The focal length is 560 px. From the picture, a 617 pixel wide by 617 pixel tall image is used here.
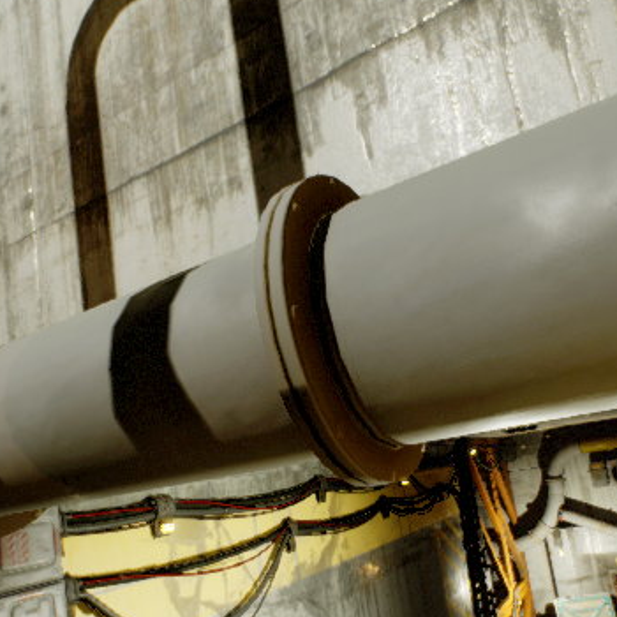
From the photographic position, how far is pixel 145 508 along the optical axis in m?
4.96

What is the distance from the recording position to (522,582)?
630 inches

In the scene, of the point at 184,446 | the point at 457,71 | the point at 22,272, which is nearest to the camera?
the point at 184,446

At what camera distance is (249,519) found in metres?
6.26

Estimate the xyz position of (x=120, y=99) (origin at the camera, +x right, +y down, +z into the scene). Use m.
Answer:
(-0.70, -0.76, 2.32)

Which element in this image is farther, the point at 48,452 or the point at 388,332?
the point at 48,452

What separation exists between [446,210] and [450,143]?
0.73 meters

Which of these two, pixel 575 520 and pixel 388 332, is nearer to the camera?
pixel 388 332

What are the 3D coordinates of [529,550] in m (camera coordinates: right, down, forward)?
(7.23, 7.92, 17.06)

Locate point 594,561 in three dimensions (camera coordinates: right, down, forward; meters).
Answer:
(8.86, 7.82, 16.01)

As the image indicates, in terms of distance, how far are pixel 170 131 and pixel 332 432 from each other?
1.55m

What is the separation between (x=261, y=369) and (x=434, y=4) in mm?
1204

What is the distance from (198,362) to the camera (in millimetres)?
1103

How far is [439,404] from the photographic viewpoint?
938mm

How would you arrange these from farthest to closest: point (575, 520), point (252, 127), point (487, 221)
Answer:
1. point (575, 520)
2. point (252, 127)
3. point (487, 221)

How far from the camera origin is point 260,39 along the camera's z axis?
6.54ft

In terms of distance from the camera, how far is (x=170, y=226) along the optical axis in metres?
2.06

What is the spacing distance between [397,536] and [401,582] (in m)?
0.77

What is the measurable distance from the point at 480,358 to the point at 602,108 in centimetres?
40

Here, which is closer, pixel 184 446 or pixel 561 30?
pixel 184 446

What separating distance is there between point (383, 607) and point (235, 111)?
27.6 feet

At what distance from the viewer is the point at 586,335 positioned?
796 millimetres

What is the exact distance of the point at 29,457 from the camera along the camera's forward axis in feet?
4.53
